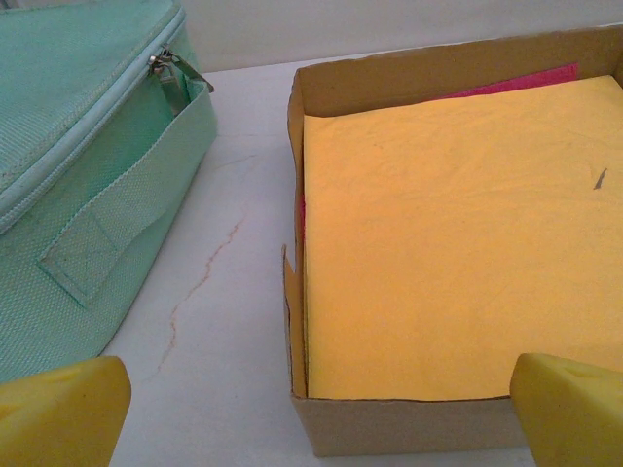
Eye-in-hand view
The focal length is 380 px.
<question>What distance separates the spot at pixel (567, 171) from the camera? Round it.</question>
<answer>~20 centimetres.</answer>
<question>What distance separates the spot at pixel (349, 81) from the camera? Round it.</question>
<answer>~24 centimetres.</answer>
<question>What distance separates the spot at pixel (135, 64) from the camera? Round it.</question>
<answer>~20 centimetres.</answer>
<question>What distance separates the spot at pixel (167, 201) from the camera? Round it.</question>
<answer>~21 centimetres.</answer>
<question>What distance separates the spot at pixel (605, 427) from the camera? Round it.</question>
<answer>~6 centimetres.</answer>
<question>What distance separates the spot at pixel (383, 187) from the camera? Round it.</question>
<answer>~21 centimetres.</answer>
